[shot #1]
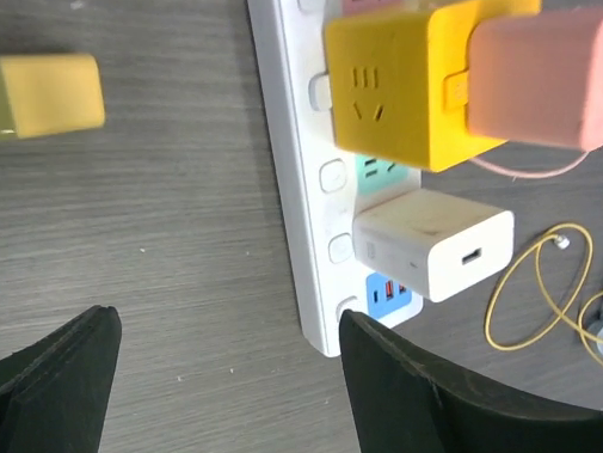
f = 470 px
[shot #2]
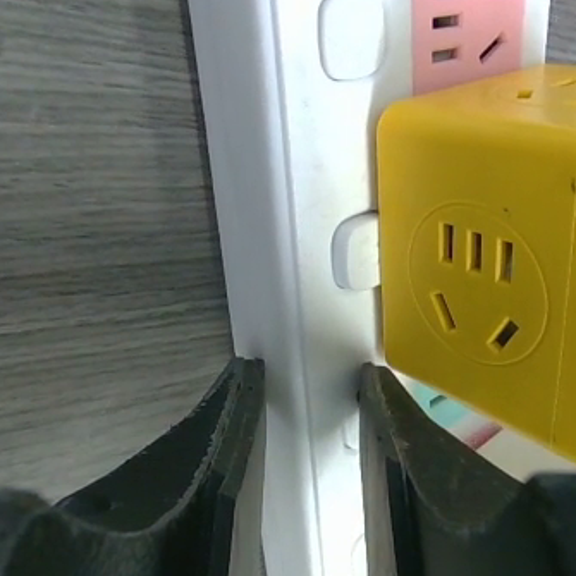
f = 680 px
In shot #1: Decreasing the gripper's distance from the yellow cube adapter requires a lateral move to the left.
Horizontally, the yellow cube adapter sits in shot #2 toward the right.
